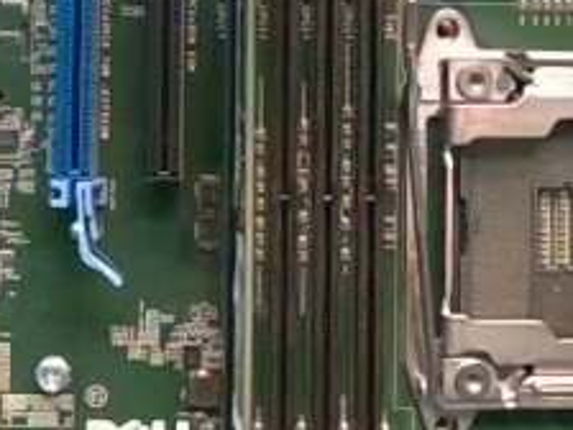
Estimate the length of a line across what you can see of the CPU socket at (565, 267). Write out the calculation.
Real size ≈ 8.4 cm
Edge pixels: (565, 52), (565, 408)
Apparent size = 408 − 52 = 356 px
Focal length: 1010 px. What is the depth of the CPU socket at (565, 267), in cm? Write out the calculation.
Distance = focal length × real size / apparent size = 1010 × 8.4 / 356 = 23.8 cm
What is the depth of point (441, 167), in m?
0.24
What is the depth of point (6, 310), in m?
0.24
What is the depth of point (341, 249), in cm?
23.9
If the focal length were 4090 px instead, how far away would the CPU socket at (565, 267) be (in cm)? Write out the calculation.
Distance = focal length × real size / apparent size = 4090 × 8.4 / 356 = 96.5 cm
